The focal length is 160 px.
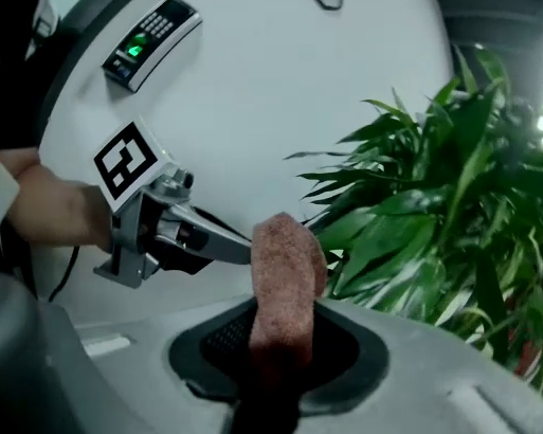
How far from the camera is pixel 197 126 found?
27.4 centimetres

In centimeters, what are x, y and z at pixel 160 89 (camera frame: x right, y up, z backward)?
(-20.9, 23.2, -21.6)

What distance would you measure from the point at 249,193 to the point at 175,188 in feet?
0.781

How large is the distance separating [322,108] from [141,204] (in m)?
0.434

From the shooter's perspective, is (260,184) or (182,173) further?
(260,184)

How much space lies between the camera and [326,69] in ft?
1.007

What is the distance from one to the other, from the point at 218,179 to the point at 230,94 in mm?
177

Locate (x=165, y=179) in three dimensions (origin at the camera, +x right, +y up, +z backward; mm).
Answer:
(-101, 35, -137)

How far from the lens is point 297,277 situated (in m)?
0.082

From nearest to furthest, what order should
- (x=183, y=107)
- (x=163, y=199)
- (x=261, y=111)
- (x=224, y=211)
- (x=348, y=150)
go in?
(x=163, y=199), (x=183, y=107), (x=261, y=111), (x=224, y=211), (x=348, y=150)

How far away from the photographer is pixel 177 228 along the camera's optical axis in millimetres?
138

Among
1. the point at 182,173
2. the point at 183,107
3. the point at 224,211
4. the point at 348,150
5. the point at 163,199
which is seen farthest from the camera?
the point at 348,150

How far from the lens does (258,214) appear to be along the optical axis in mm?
412

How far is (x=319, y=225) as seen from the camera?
0.294 meters

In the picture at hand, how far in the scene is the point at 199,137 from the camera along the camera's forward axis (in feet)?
0.931

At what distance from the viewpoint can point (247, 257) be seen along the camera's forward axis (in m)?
0.170

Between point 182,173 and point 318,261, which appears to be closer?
point 318,261

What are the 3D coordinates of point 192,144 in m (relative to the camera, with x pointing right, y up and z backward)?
(-0.158, 0.141, -0.284)

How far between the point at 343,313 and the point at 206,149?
339 millimetres

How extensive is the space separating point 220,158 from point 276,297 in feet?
1.020

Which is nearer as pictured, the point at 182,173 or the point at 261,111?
the point at 182,173

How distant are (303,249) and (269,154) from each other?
0.314 m

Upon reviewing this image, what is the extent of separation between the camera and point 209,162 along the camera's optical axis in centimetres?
31.2
